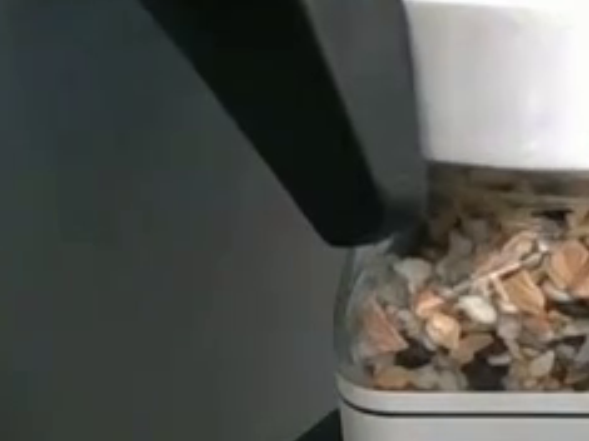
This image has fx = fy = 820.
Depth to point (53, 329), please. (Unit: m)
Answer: Looks like 0.279 m.
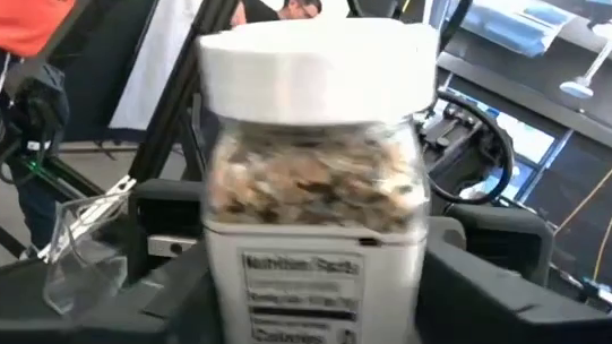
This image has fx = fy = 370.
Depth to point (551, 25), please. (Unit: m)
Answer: Looks like 3.272 m.
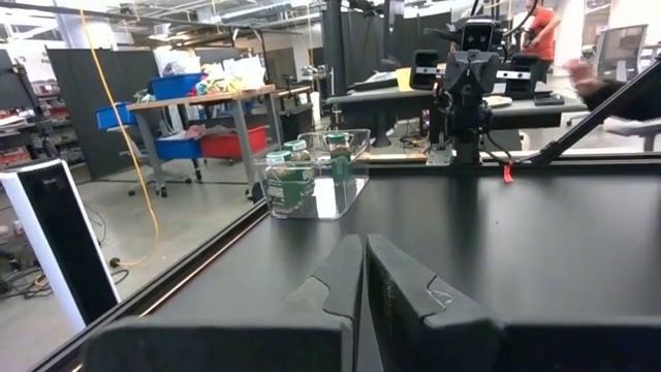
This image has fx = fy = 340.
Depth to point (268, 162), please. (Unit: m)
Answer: Looks like 0.585 m.
